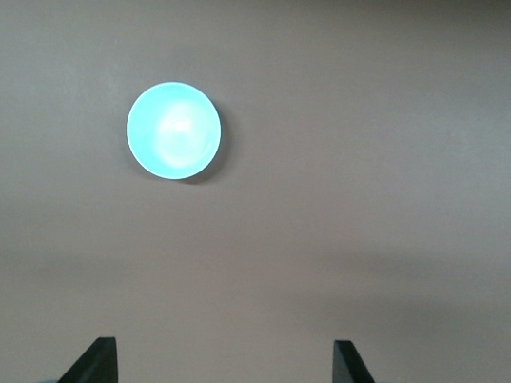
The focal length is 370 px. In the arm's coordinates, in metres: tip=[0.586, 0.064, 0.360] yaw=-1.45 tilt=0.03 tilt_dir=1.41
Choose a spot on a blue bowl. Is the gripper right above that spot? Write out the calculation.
Blue bowl: pixel (175, 129)
Where the gripper would land: (250, 229)
Gap right in the picture ≈ -0.101 m
Gap up in the picture ≈ 0.140 m
Picture right, in the arm's axes = (cos(yaw), sin(yaw)) = (cos(-1.45), sin(-1.45)) = (0.121, -0.993)
Picture up, in the arm's axes = (-sin(yaw), cos(yaw)) = (0.993, 0.121)
Move = gap right · picture right + gap up · picture up = -0.101 · (0.121, -0.993) + 0.140 · (0.993, 0.121) = (0.127, 0.117) m
Goal = tip + move = (0.586, 0.064) + (0.127, 0.117) = (0.713, 0.181) m
Length of the move = √(0.127² + 0.117²) = 0.173 m
Lined up (within 0.02 m)? 0.173 ≥ 0.02, so no
